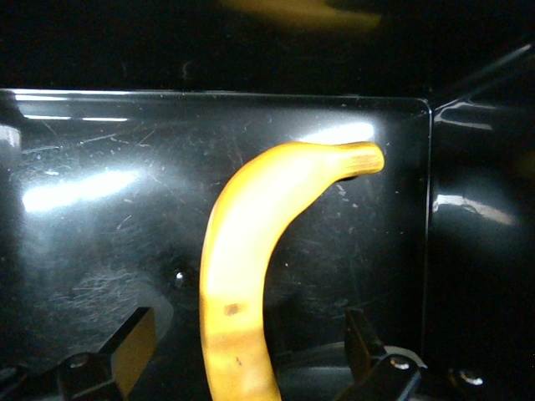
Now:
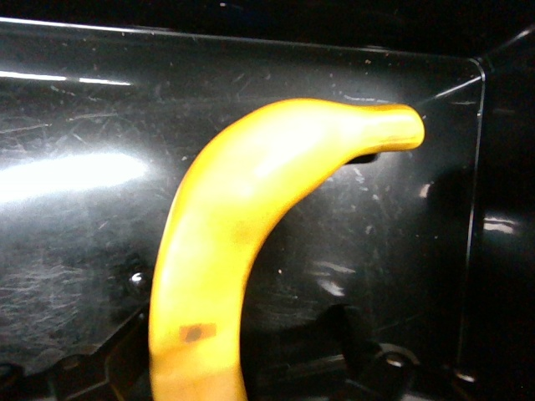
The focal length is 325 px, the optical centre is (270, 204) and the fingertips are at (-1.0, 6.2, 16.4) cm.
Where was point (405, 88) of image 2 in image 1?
[374, 123]
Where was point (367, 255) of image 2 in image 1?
[350, 249]
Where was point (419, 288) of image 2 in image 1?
[391, 271]
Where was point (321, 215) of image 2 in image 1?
[315, 221]
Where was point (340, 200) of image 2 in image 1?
[329, 209]
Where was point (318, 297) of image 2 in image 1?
[316, 282]
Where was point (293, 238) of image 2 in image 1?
[295, 239]
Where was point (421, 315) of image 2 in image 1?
[394, 291]
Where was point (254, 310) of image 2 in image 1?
[269, 294]
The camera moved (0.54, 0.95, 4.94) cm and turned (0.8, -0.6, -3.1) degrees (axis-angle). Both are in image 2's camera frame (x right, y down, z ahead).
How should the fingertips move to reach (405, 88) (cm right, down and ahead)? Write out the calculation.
Match in image 1: (374, 123)
Lens distortion: small
Corrected for the turn = (374, 123) rotated by (-0.8, 0.6, 3.1) degrees = (382, 133)
Disparity in y = 133 − 88 = 45 px
Pixels from centre = 133 − 204 = -71 px
Depth = (focal length × move down − pixels from centre × move ahead) / disparity = (325 × 0.95 − (-71) × 4.94) / 45 = (308.75 − (-350.74)) / 45 = 659.49 / 45 = 14.7 cm
Right of the camera = (x − centre x) × depth / focal length = (405 − 270) × 14.7 / 325 = 6.1 cm
Down from the camera = (y − centre y) × depth / focal length = (88 − 204) × 14.7 / 325 = -5.2 cm
From the fingertips = (right, down, depth) − fingertips = (6.1, -5.2, 14.7) − (-1.0, 6.2, 16.4) = (7.1, -11.4, -1.7) cm
If I closed now, would that point be between the fingertips? no
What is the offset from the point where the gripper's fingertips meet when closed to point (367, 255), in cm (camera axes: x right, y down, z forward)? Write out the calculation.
Match in image 1: (350, 249)
Lens distortion: small
Corrected for the turn = (350, 249) rotated by (-0.8, 0.6, 3.1) degrees = (351, 258)
Disparity in x = 351 − 367 = -16 px
Pixels from centre = 351 − 270 = 81 px
Depth = (focal length × move right − pixels from centre × move ahead) / disparity = (325 × 0.54 − 81 × 4.94) / (-16) = (175.5 − 400.14) / (-16) = -224.64 / (-16) = 14.0 cm
Right of the camera = (x − centre x) × depth / focal length = (367 − 270) × 14.0 / 325 = 4.2 cm
Down from the camera = (y − centre y) × depth / focal length = (255 − 204) × 14.0 / 325 = 2.2 cm
From the fingertips = (right, down, depth) − fingertips = (4.2, 2.2, 14.0) − (-1.0, 6.2, 16.4) = (5.2, -4.0, -2.4) cm
If I closed now, would that point be between the fingertips? no
